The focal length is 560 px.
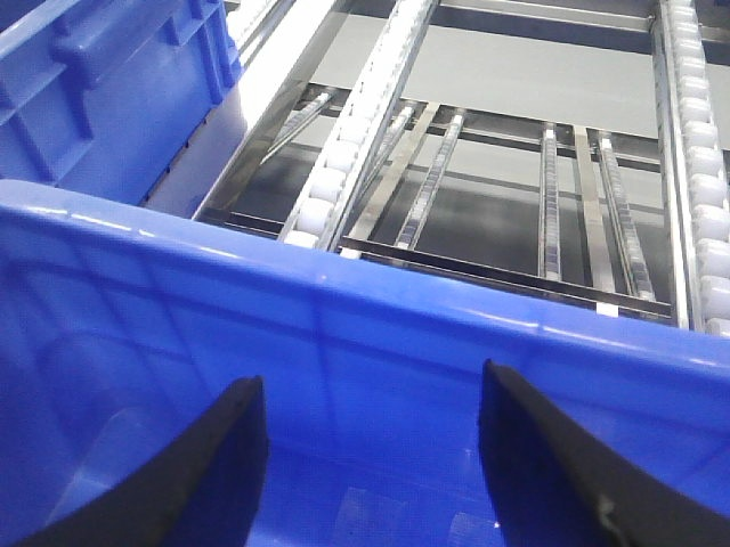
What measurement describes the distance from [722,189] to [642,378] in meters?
0.337

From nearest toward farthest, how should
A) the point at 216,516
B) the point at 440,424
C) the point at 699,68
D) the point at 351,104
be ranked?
the point at 216,516 → the point at 440,424 → the point at 351,104 → the point at 699,68

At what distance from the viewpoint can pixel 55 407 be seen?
272 millimetres

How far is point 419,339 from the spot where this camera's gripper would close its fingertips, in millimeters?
71

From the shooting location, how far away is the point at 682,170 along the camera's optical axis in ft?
1.504

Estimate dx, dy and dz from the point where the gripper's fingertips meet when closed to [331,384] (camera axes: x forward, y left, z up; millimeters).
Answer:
(113, 15, -19)

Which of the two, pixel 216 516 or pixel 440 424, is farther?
pixel 440 424

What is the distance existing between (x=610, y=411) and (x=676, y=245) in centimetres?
27.0

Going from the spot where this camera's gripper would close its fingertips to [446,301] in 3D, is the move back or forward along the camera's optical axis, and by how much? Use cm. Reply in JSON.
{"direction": "forward", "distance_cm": 5.8}

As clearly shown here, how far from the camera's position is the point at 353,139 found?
0.466 metres

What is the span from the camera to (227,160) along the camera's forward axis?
1.467ft

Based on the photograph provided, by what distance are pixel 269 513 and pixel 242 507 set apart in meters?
0.208

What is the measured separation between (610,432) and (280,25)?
53.5 centimetres

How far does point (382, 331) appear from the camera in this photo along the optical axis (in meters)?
0.188

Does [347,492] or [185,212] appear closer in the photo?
[347,492]

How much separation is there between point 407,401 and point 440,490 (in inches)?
3.61

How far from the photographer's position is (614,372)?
0.560 feet

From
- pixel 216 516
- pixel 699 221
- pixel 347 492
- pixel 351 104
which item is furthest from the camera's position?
pixel 351 104

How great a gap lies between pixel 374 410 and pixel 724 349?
129 millimetres

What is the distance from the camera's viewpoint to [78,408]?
0.286 meters

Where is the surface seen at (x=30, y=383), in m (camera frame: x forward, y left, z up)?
(0.253, 0.148, -0.055)

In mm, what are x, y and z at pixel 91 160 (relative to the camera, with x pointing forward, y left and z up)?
(350, 167, 62)

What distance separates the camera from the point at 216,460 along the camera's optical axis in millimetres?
84

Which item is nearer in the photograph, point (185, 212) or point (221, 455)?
point (221, 455)

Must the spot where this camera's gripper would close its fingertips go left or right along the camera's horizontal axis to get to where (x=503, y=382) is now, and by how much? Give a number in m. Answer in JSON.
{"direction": "right", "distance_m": 0.023}

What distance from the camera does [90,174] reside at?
35.2cm

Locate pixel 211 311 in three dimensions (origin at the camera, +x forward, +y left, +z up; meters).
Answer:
(0.211, 0.056, -0.019)
